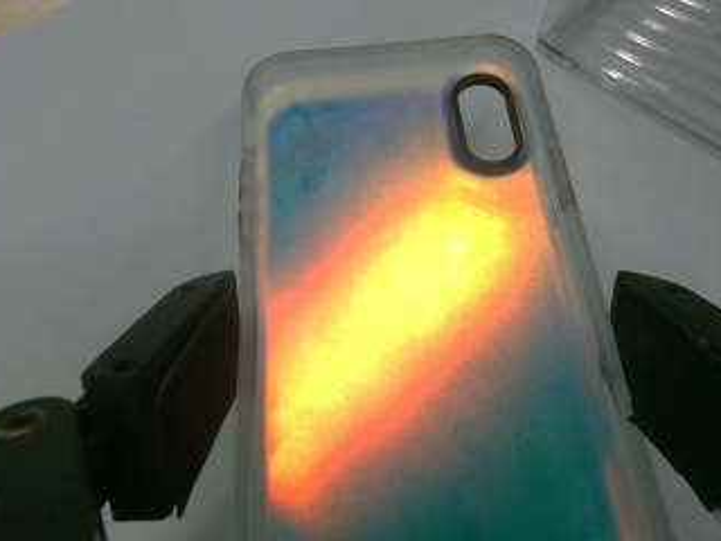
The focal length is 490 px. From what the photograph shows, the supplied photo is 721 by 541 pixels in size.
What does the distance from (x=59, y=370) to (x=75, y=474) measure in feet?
0.25

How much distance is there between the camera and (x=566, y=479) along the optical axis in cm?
7.4

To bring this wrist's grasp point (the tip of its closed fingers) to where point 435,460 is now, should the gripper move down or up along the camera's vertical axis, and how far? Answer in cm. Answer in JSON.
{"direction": "down", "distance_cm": 2.4}

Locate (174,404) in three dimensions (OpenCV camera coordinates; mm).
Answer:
(-26, 19, 70)

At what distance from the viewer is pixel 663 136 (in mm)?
148

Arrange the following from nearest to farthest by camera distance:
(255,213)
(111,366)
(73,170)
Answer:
1. (111,366)
2. (255,213)
3. (73,170)

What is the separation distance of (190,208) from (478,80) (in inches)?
3.30

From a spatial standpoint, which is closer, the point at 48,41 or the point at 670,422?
the point at 670,422

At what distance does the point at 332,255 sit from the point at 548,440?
0.157ft

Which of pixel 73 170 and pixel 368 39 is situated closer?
pixel 73 170

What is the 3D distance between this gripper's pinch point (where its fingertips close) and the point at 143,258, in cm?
7.5

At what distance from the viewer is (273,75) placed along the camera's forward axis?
108mm

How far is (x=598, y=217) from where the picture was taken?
0.14 metres

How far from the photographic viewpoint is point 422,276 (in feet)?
0.29

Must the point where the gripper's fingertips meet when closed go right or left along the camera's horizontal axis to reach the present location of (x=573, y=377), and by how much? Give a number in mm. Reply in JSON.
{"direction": "right", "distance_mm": 21}

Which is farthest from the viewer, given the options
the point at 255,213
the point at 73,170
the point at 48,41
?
the point at 48,41

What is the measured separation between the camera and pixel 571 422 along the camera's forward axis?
0.08 meters

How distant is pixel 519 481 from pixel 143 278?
4.02 inches

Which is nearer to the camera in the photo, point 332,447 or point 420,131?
point 332,447

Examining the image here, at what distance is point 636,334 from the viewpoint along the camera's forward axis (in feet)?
0.26

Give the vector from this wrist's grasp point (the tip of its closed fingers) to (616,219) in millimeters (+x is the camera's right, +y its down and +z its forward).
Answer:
(58, -21, 23)

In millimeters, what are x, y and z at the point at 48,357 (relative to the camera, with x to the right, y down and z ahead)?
(-75, 21, 120)

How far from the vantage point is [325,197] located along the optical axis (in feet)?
0.31

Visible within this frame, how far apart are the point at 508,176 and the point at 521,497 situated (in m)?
0.06

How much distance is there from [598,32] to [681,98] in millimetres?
36

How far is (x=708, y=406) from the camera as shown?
0.07 metres

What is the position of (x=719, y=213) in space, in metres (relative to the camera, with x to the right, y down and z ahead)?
(0.103, -0.016, 0.135)
